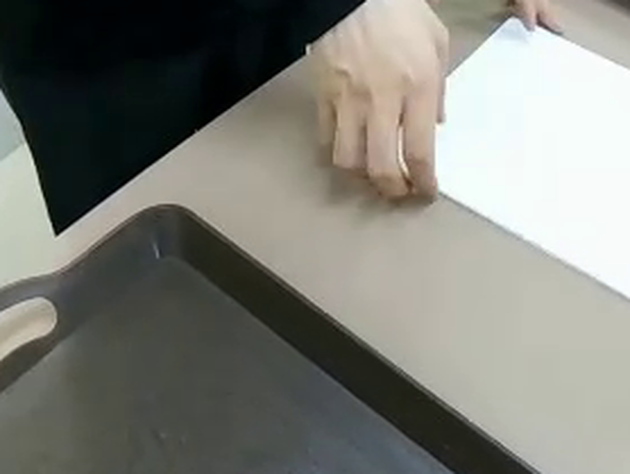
Q: Which has the larger depth value, point 472,295 or point 293,150? Answer in a sentence.
A: The farther one is point 293,150.
Q: Which has the larger depth value, point 46,62 or point 458,334? Answer in a sentence.
A: The farther one is point 46,62.
Q: Which has the larger depth value, point 143,391 or point 472,91? Answer in a sentence.
A: The farther one is point 472,91.
Q: Could you estimate how far point 284,320 is from the camera? Tell me briefly.
A: 0.478 m or so.
Q: How long would a straight line from point 46,62 to point 458,334 be? Tell me briefly.
A: Close to 0.407 m.
